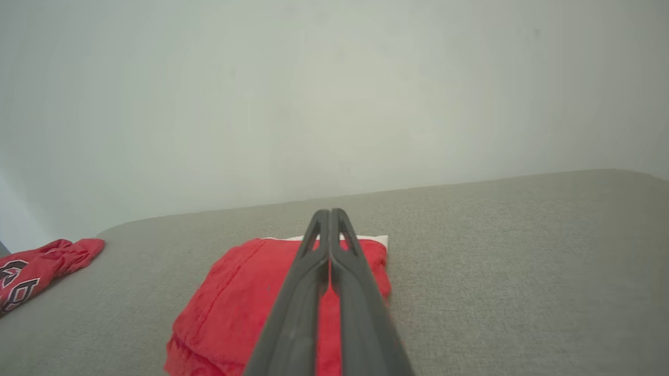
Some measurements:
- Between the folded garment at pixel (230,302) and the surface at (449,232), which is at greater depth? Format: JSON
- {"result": "surface at (449,232)"}
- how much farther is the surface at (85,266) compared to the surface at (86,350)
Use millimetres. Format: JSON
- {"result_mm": 163}
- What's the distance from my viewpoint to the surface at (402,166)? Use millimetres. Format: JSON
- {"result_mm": 582}
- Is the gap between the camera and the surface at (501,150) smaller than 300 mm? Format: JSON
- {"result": false}
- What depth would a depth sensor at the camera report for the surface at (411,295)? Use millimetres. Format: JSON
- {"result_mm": 228}
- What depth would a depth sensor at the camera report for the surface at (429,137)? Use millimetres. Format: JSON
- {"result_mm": 548}
